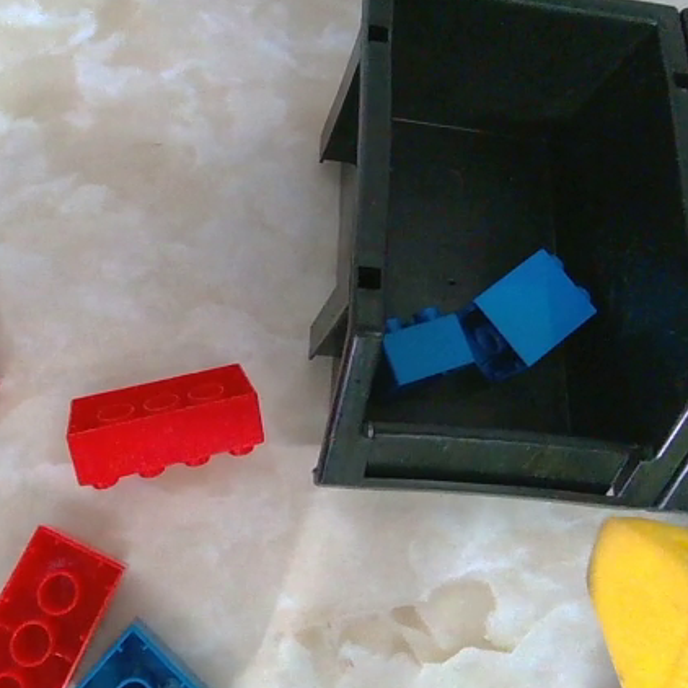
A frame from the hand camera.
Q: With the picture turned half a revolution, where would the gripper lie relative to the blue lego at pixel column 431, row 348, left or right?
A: right
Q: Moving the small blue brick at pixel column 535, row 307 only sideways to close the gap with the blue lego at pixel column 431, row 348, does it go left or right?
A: left
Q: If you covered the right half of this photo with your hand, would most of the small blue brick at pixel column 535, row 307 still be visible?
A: no
